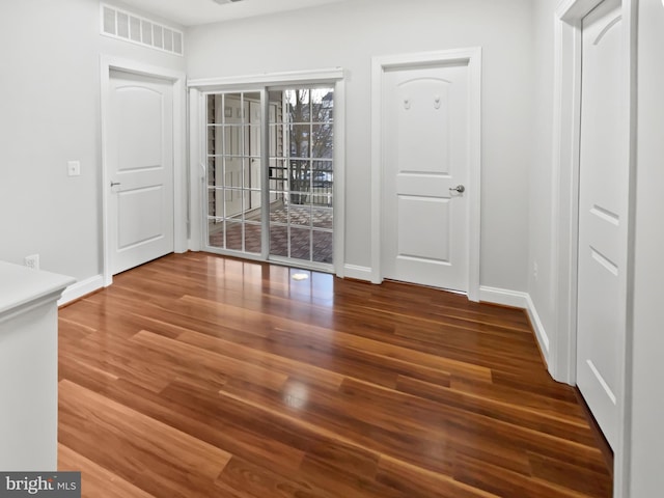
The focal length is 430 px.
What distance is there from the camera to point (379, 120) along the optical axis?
3.87 m

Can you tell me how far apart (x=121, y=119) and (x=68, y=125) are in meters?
0.73

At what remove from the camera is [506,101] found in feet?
11.1

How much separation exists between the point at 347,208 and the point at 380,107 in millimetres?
959

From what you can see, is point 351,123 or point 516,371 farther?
point 351,123

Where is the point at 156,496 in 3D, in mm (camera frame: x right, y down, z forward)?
(-629, 886, 1557)

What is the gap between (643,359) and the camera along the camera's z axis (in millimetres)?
1196

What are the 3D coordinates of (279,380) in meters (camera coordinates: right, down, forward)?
(-0.29, 0.72, 2.38)

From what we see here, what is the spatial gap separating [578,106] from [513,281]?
164 cm

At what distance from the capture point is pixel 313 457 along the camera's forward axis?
1.78 metres

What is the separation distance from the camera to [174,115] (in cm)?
482

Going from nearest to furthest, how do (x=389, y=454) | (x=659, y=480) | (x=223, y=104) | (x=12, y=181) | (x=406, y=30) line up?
(x=659, y=480) → (x=389, y=454) → (x=12, y=181) → (x=406, y=30) → (x=223, y=104)

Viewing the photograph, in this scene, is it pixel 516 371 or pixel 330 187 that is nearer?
pixel 516 371

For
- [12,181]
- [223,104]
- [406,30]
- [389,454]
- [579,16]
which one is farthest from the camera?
[223,104]

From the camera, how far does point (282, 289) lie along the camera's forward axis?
389 cm

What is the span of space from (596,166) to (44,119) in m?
3.67

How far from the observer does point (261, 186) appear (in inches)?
187

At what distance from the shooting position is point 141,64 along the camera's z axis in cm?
421

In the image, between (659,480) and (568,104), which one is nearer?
(659,480)

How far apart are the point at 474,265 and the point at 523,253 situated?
1.27 feet

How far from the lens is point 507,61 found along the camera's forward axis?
3.35 metres

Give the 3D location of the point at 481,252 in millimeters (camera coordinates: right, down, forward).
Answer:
(1248, 30, 3621)

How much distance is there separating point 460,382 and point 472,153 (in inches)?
77.7
